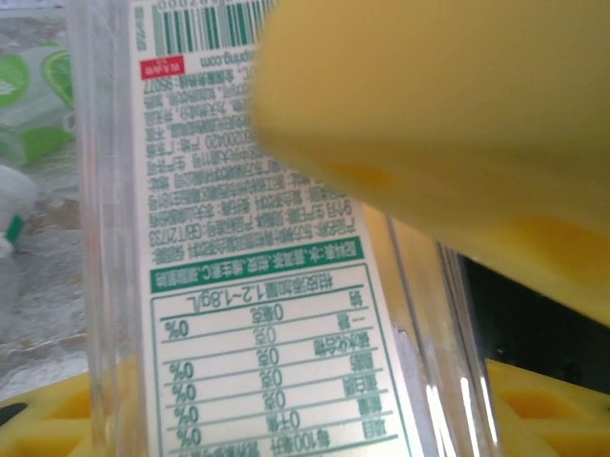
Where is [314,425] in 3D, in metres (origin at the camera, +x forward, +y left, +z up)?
(0.052, -0.001, -0.028)

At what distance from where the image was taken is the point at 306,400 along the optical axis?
53 millimetres

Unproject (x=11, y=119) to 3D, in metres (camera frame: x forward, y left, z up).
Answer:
(0.242, 0.195, 0.072)

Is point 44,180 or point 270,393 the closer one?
point 270,393

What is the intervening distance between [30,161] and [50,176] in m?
0.018

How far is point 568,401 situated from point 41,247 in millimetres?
307

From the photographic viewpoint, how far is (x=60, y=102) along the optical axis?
26.4 centimetres

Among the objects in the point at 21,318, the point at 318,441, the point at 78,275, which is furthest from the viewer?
the point at 78,275

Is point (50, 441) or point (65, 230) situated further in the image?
point (65, 230)

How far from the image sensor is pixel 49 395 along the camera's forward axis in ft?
0.219

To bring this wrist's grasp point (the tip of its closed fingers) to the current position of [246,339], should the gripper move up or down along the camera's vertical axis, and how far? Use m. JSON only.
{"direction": "up", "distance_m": 0.018}

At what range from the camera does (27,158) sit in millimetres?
269

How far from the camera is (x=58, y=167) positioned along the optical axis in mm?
294

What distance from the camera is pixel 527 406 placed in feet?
0.228

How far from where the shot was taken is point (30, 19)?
1.151 ft

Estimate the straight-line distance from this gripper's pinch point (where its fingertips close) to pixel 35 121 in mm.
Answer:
272

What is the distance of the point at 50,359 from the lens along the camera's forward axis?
233 millimetres

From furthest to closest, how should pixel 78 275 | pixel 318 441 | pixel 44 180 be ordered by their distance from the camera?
pixel 44 180 > pixel 78 275 > pixel 318 441

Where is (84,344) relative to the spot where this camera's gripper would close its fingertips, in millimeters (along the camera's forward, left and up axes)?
(152, 150, -41)

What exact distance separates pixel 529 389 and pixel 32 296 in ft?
0.936

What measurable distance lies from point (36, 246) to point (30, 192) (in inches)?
1.49

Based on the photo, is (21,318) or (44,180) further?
(44,180)

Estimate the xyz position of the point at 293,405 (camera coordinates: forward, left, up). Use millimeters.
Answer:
(53, 2, -25)

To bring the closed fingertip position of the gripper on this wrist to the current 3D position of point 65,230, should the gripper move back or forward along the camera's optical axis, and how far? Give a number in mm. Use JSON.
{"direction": "forward", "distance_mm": 181}

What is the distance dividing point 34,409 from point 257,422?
0.131 ft

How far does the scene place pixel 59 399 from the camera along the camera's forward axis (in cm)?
6.6

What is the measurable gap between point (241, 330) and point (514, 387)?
5.3 centimetres
